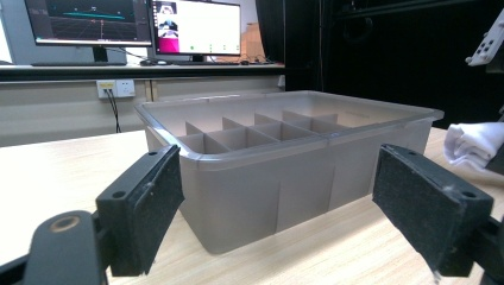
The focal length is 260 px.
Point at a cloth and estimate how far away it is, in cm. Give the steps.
Location: (473, 139)
Edges: (473, 124), (473, 170)
Size in the image = 170 - 124 = 46 px
Physical size ≈ 5.2 cm
Distance from the camera = focal length · physical size / size in the image = 260 · 5.2 / 46 = 29.4 cm
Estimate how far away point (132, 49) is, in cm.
166.5
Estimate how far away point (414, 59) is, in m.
1.078
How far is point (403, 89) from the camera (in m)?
1.130
